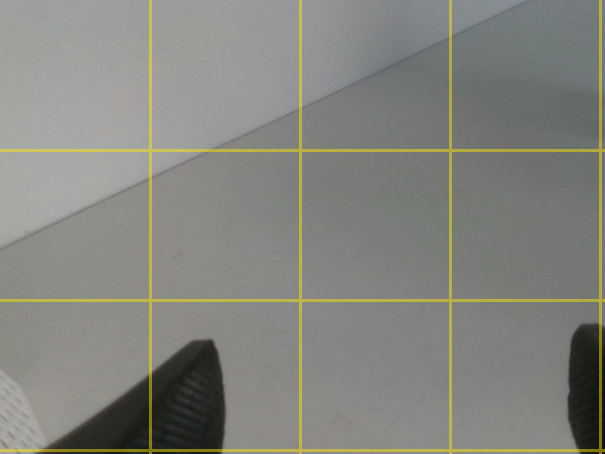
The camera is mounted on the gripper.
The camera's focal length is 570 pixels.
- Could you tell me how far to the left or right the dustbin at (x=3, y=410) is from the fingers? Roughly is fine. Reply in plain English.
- Maybe 11 inches to the left.
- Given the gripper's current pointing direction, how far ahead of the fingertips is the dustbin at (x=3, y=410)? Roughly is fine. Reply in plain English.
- 9 inches forward.
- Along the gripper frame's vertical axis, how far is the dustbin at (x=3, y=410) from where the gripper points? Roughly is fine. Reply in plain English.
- Moving 8 inches down aligns it.
